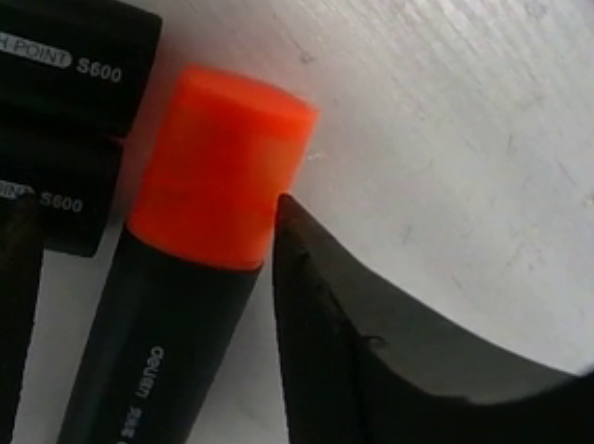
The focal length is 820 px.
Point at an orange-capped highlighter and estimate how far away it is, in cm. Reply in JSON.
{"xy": [227, 152], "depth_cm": 14.3}
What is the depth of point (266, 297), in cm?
16.7
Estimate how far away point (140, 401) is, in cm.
15.9
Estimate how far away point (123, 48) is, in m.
0.143
